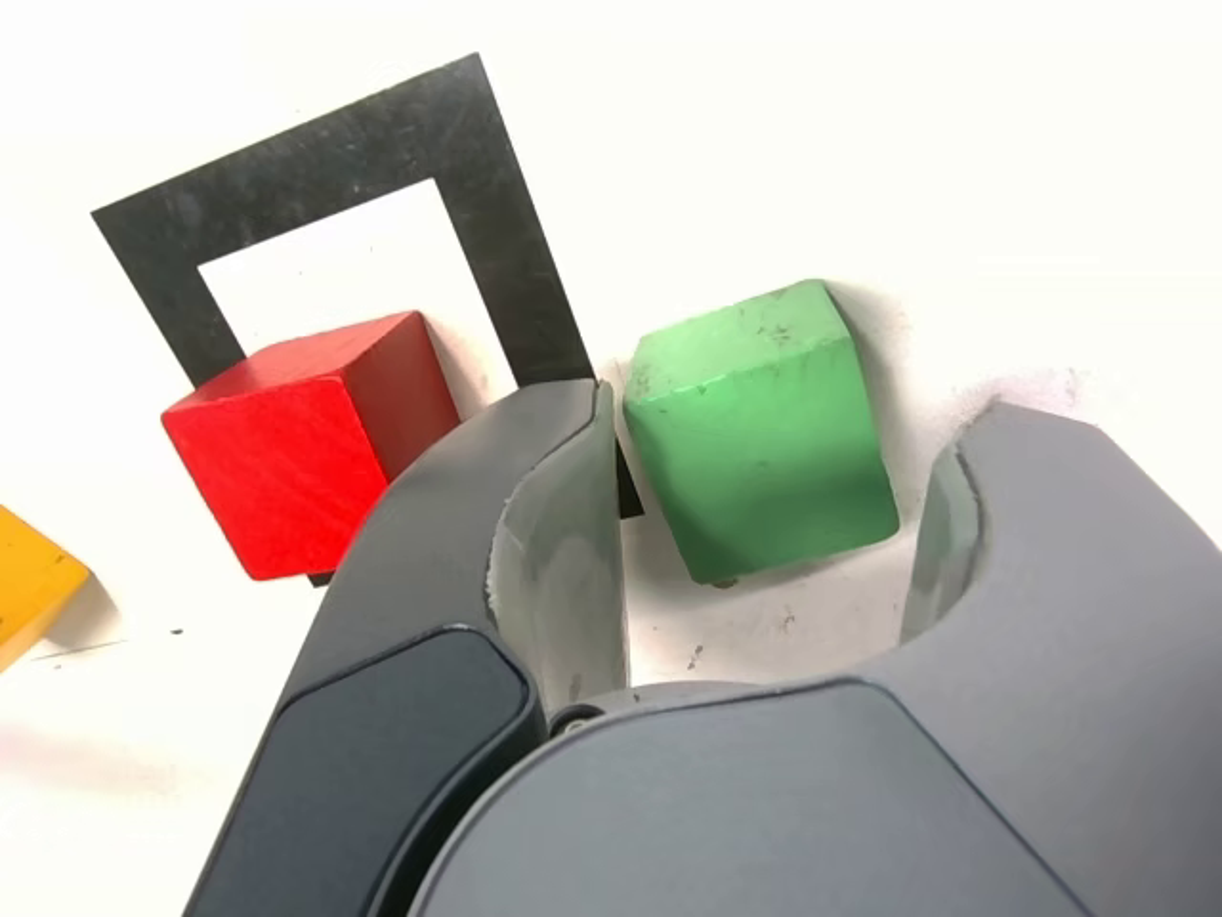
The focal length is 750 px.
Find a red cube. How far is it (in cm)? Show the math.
Position in the image: (291, 444)
Edge pixels: (210, 509), (441, 379)
Size in the image = sqrt((441 - 210)**2 + (509 - 379)**2) = 265 px
Actual size ~ 5.4 cm
Depth = focal length * actual size / size in the image = 750 * 5.4 / 265 = 15.3 cm
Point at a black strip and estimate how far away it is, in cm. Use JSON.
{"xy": [434, 125], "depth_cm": 14.8}
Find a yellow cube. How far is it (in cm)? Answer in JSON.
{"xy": [41, 574], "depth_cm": 20.6}
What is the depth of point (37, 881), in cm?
29.9
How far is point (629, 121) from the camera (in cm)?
14.3
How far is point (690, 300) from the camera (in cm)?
15.8
